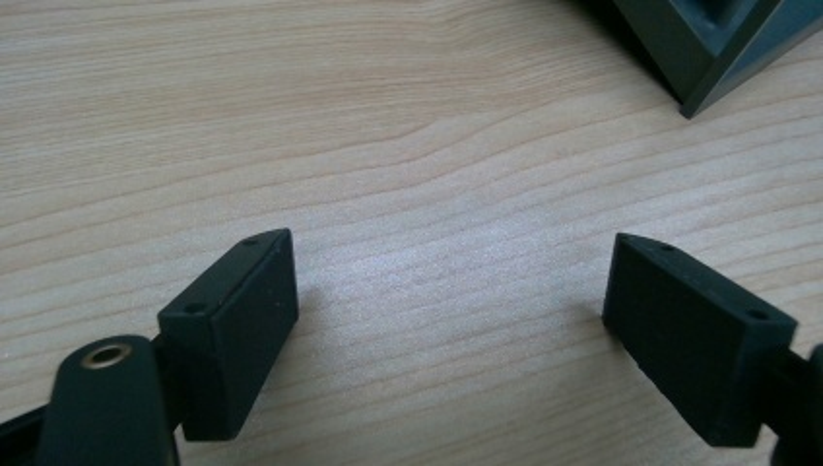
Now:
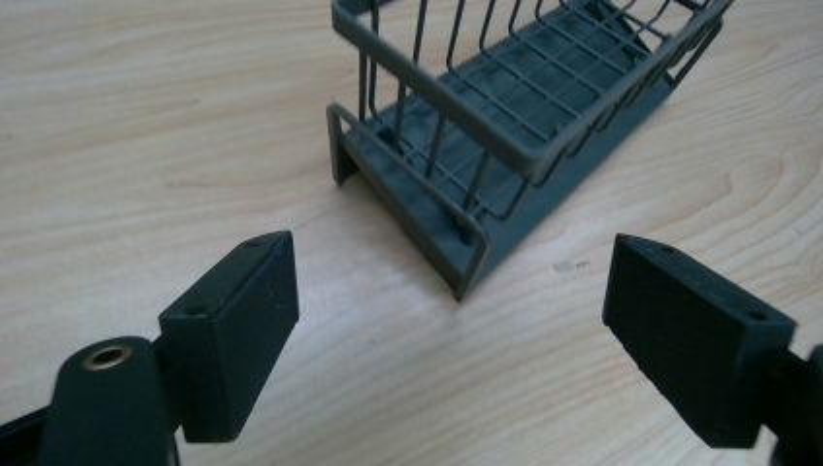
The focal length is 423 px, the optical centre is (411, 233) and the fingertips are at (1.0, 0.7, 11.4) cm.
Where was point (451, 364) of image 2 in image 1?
[684, 190]
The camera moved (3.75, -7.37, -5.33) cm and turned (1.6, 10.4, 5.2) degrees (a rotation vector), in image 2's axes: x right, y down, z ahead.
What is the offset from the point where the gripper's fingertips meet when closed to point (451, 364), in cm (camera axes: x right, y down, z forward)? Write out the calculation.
In image 1: (684, 190)
Lens distortion: small
Without the rotation = (684, 190) rotated by (-1.6, -10.4, -5.2) degrees = (581, 186)
Disparity in y = 186 - 364 = -178 px
Pixels from centre = 186 - 233 = -47 px
Depth = (focal length * move down - pixels from centre * move ahead) / disparity = (423 * (-7.37) - (-47) * (-5.33)) / (-178) = (-3117.51 - 250.51) / (-178) = -3368.02 / (-178) = 18.9 cm
Right of the camera = (x - centre x) * depth / focal length = (451 - 411) * 18.9 / 423 = 1.8 cm
Down from the camera = (y - centre y) * depth / focal length = (364 - 233) * 18.9 / 423 = 5.9 cm
Offset = (right, down, depth) - fingertips = (1.8, 5.9, 18.9) - (1.0, 0.7, 11.4) = (0.8, 5.2, 7.5) cm
Would closing now pinch that exact spot? no
